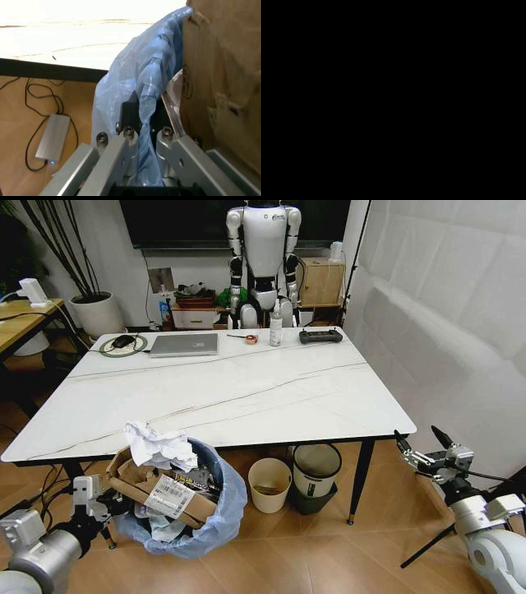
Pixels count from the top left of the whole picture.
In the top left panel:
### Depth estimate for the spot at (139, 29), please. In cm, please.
Somewhere near 35.3 cm.

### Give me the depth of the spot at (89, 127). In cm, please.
Maybe 102.9 cm.

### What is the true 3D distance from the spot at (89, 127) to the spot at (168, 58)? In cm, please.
Looks like 98.3 cm.

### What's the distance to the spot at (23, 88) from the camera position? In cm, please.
Depth: 102.8 cm.

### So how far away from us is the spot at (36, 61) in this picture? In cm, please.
About 22.5 cm from the camera.

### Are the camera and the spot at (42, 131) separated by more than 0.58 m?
Yes

